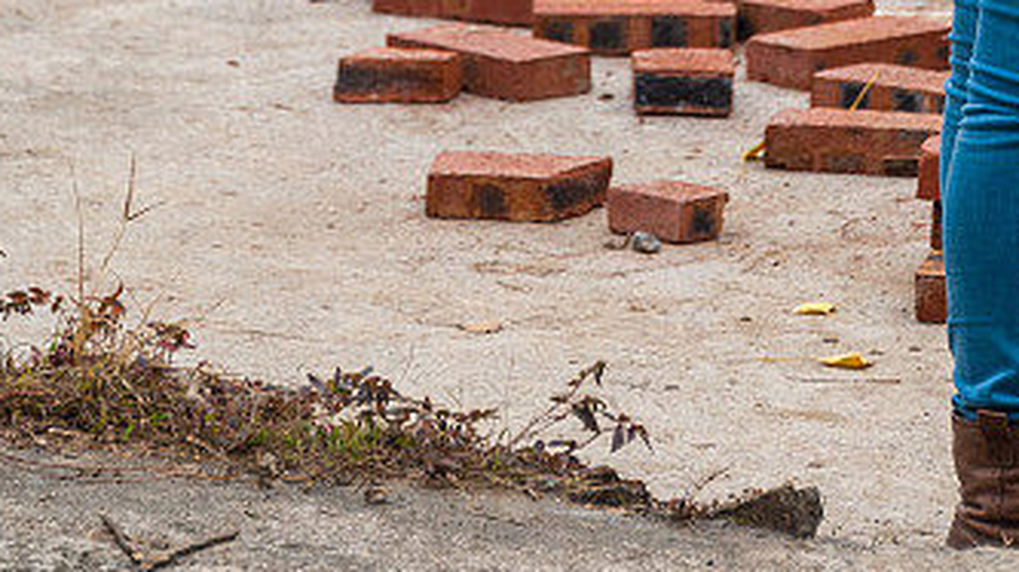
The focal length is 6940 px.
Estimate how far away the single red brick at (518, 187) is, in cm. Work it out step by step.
Opposite edges: (425, 182), (608, 192)
Real size: about 26.6 cm
Size in pixels = sqrt((608 - 425)^2 + (192 - 182)^2) = 183 px
Depth = focal length * real size / size in pixels = 6940 * 26.6 / 183 = 1008.8 cm
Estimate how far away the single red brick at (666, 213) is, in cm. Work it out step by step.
Opposite edges: (604, 209), (726, 209)
Real size: about 17.4 cm
Size in pixels = 726 - 604 = 122 px
Depth = focal length * real size / size in pixels = 6940 * 17.4 / 122 = 989.8 cm
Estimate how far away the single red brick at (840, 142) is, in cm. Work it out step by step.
Opposite edges: (766, 126), (936, 134)
Real size: about 25.8 cm
Size in pixels = sqrt((936 - 766)^2 + (134 - 126)^2) = 170 px
Depth = focal length * real size / size in pixels = 6940 * 25.8 / 170 = 1053.2 cm
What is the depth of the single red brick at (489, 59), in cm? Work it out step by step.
Opposite edges: (387, 44), (591, 65)
Real size: about 33.4 cm
Size in pixels = sqrt((591 - 387)^2 + (65 - 44)^2) = 205 px
Depth = focal length * real size / size in pixels = 6940 * 33.4 / 205 = 1130.7 cm
